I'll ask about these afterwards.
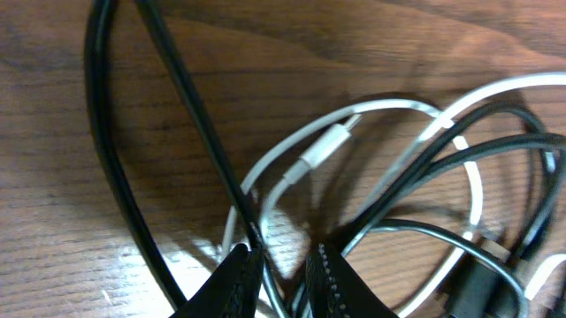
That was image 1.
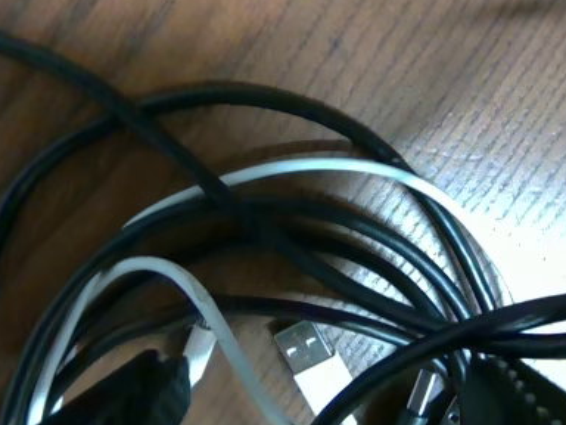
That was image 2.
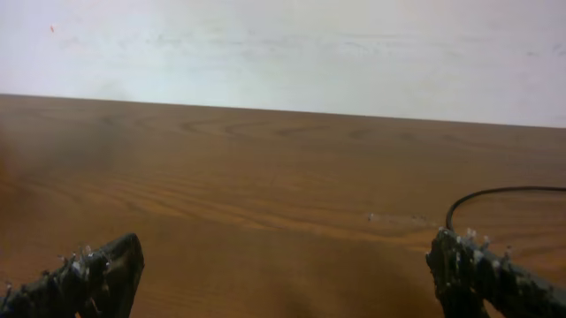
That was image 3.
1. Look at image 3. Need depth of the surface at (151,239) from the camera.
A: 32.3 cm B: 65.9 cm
A
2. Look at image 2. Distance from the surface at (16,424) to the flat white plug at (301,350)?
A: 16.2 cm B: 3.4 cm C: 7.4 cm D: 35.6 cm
C
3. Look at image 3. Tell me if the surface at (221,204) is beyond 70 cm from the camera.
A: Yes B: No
B
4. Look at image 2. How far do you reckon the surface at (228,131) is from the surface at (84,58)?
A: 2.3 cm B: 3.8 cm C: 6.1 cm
B
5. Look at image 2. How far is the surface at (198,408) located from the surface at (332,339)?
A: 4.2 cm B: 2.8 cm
A
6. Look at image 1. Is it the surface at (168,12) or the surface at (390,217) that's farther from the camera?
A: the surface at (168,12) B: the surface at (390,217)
B
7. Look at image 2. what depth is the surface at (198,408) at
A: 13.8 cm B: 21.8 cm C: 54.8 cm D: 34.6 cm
A
